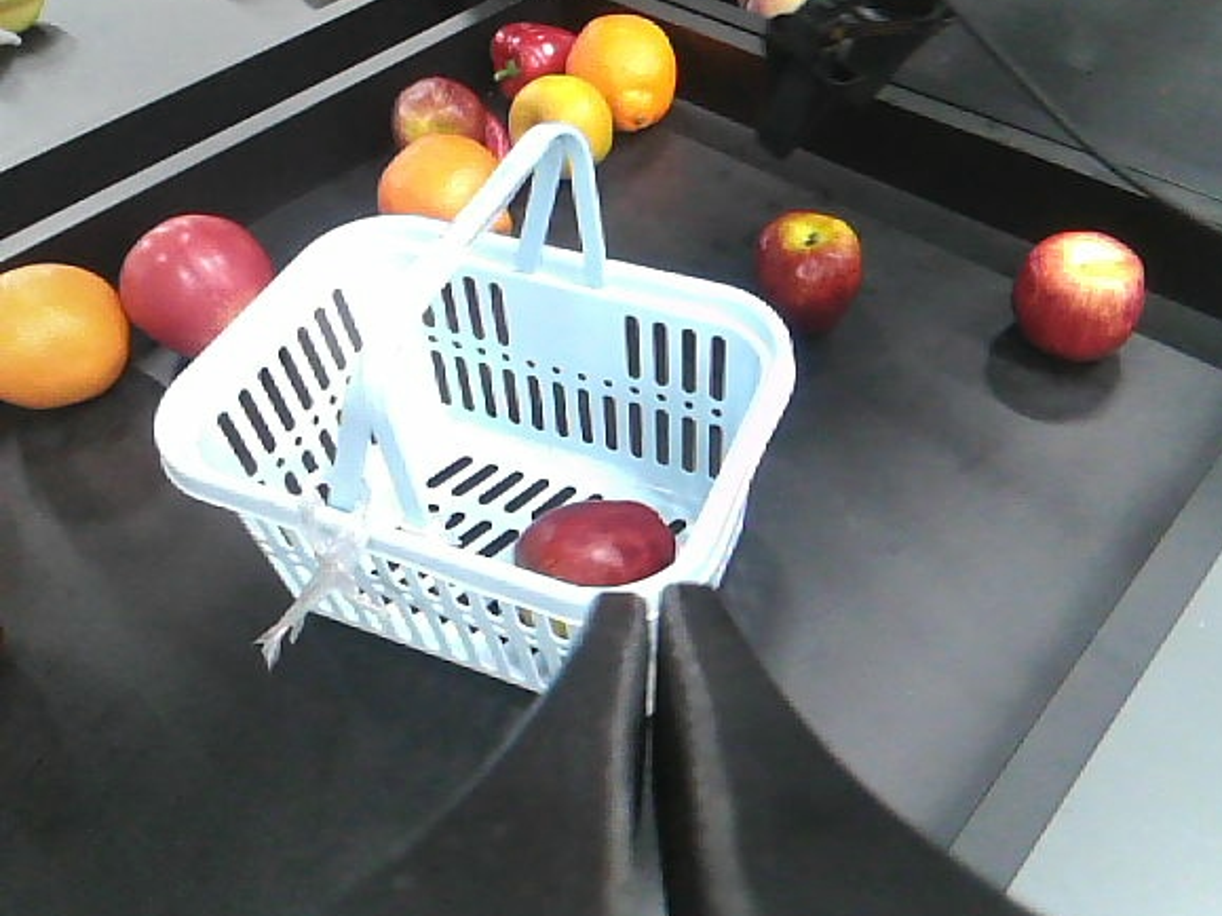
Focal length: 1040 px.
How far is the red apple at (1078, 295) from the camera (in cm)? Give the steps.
True size ≈ 7.8 cm
Edge pixels: (1050, 352), (1108, 237)
Size in the image = √((1108 - 1050)² + (352 - 237)²) = 129 px
Depth = focal length × true size / size in the image = 1040 × 7.8 / 129 = 62.9 cm
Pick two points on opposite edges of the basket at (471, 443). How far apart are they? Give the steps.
True size ≈ 25.4 cm
Edge pixels: (285, 581), (696, 278)
Size in the image = √((696 - 285)² + (581 - 278)²) = 511 px
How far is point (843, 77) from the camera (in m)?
0.530
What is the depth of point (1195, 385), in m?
0.663
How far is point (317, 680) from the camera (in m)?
0.553
